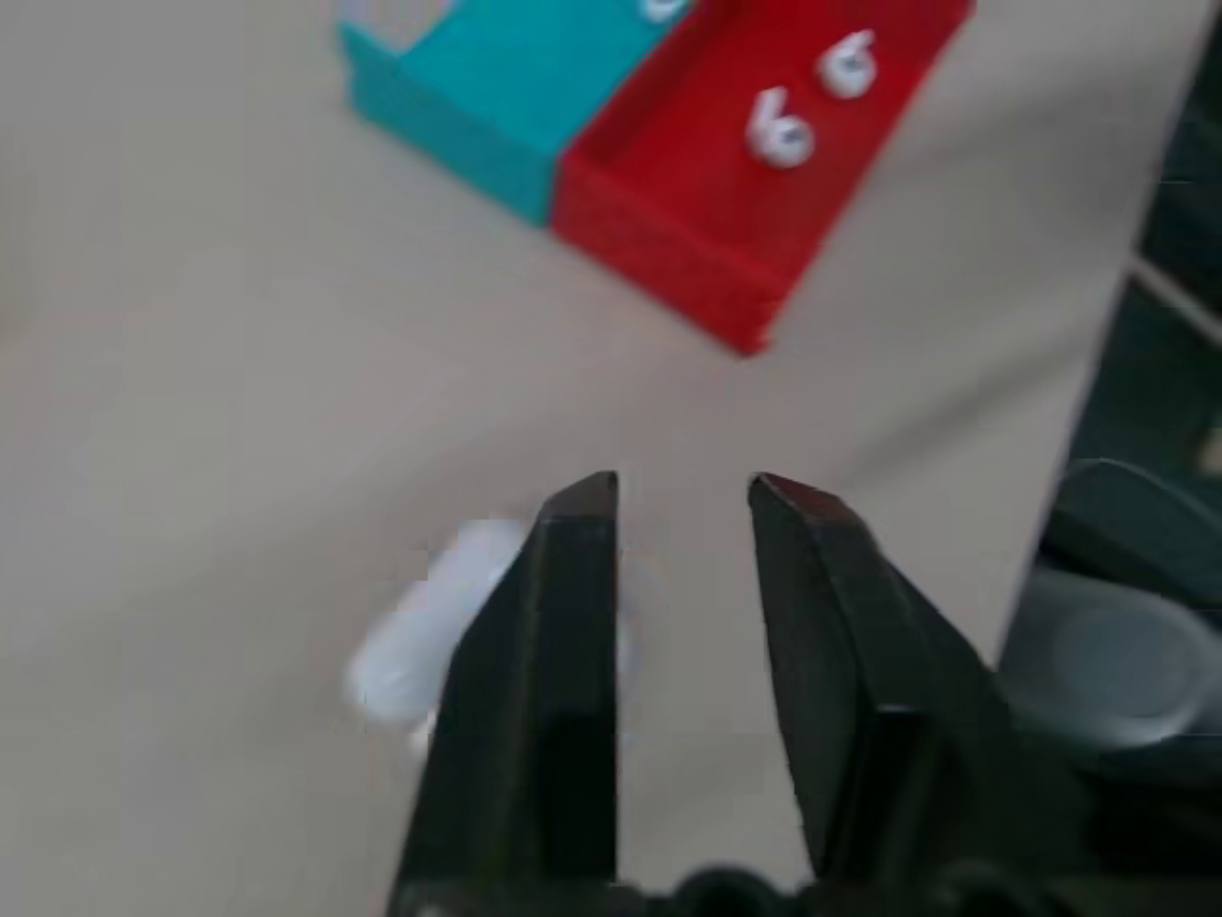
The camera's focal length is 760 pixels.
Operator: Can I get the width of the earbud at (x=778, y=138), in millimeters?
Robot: 17 millimeters
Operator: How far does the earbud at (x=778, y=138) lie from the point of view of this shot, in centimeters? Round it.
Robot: 24 centimeters
